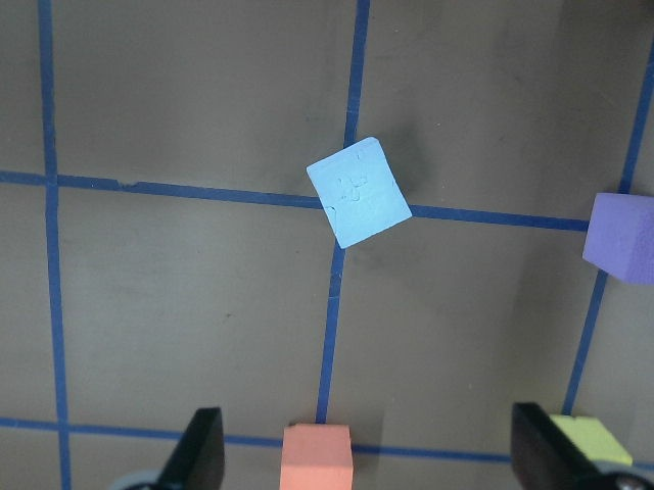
Please compute the straight-line distance between the surface at [471, 351] and the surface at [169, 436]. Answer in a sentence. The distance from the surface at [471, 351] to the surface at [169, 436] is 29.8 cm.
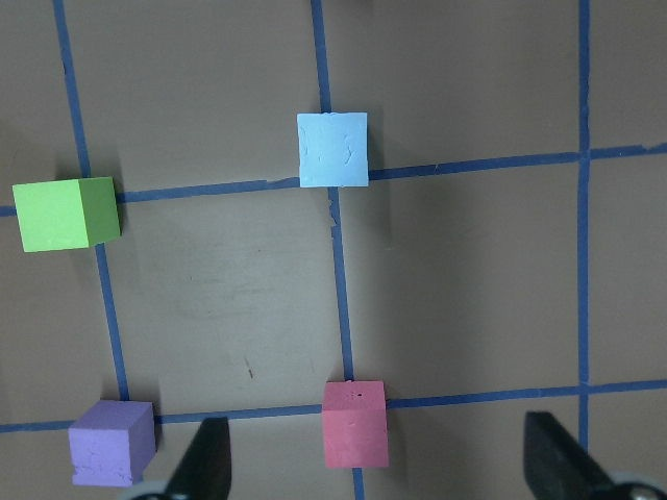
Please compute the straight-line distance between the surface at [171, 443] and the surface at [1, 188]. Answer in a sentence. The distance from the surface at [171, 443] to the surface at [1, 188] is 31.3 cm.
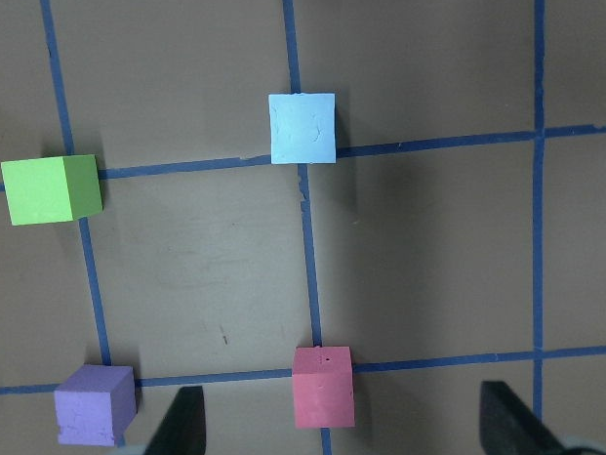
Please compute the straight-line distance between the surface at [401, 437] and the surface at [262, 421]. Answer in a sentence. The distance from the surface at [401, 437] to the surface at [262, 421] is 15.9 cm.
